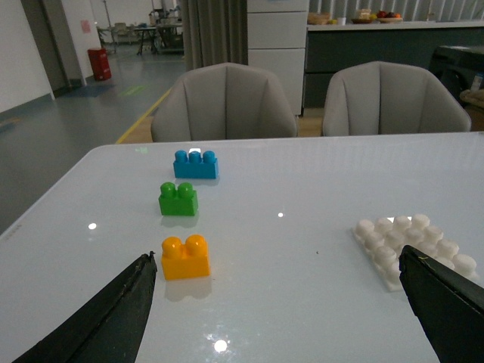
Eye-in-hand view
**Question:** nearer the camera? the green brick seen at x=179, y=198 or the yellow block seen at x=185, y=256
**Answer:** yellow block

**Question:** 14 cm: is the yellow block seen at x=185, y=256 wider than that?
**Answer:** No.

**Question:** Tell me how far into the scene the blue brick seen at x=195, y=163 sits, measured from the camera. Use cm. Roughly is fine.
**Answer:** 66

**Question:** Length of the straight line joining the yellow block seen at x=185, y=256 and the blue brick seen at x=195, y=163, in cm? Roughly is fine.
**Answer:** 29

